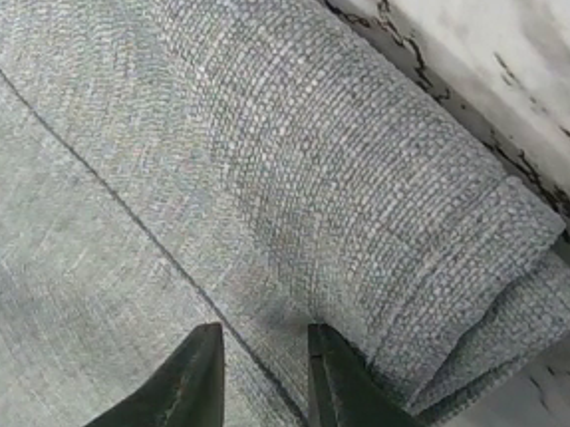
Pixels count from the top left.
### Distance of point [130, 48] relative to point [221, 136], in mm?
31 mm

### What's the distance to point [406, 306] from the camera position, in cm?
11.6 cm

